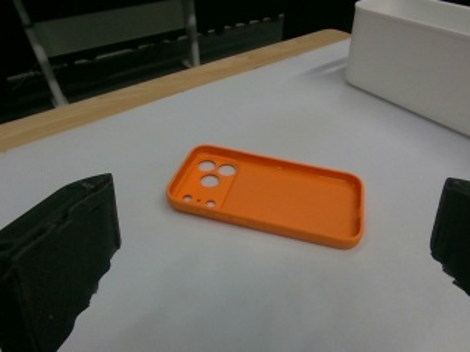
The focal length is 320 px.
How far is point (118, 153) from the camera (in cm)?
31.0
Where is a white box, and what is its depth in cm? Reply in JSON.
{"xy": [454, 60], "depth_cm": 30.3}
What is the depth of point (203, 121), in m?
0.352
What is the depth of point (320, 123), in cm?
35.0
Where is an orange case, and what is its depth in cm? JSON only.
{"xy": [291, 200], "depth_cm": 26.2}
